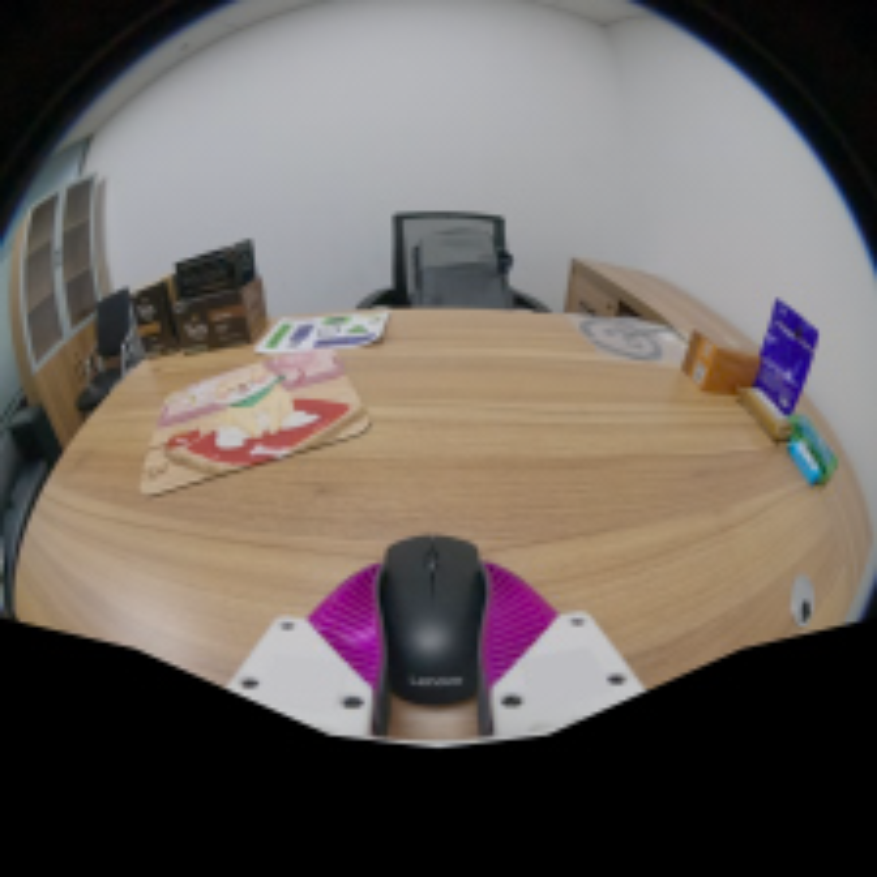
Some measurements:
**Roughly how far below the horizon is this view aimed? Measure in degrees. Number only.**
41

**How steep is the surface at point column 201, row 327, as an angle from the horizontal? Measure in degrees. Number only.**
87

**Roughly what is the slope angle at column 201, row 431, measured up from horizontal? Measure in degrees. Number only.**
0

